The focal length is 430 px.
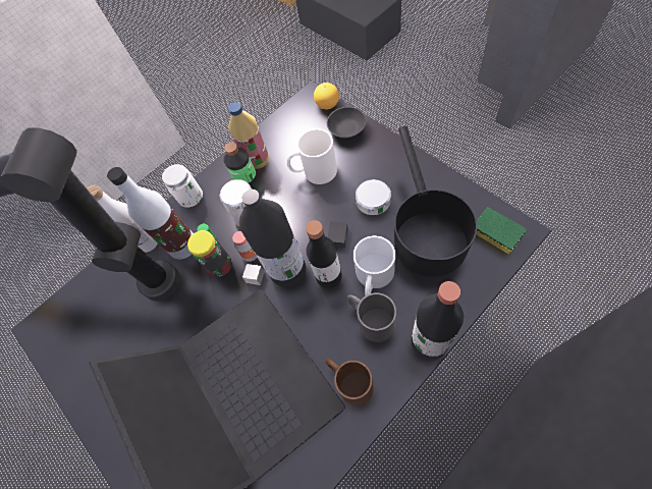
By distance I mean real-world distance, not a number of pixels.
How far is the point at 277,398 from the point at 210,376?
0.153m

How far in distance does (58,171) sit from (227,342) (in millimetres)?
480

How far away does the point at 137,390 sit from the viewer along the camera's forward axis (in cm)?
77.8

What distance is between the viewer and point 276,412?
0.842m

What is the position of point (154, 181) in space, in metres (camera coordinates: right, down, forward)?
(-0.839, -0.306, 2.081)

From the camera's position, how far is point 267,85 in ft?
7.498

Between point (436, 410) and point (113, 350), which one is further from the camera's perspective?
point (436, 410)

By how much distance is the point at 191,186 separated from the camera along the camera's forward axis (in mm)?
1051

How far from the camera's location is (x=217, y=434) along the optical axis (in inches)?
32.11

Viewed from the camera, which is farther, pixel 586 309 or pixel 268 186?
pixel 586 309

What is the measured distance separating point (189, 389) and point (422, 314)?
0.491 meters

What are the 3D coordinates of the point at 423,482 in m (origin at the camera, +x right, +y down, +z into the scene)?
(0.316, 0.772, 1.381)

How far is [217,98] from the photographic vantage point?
2287mm

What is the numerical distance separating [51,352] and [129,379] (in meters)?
0.323

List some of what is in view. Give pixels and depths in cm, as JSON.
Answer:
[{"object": "bottle", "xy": [243, 247], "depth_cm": 95.7}, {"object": "can", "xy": [373, 197], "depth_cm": 101.2}, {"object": "bowl", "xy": [345, 122], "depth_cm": 116.6}, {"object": "mug", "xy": [374, 260], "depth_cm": 97.3}]

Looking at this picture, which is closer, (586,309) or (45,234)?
(586,309)

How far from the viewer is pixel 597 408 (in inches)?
25.07

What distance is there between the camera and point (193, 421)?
0.804 meters
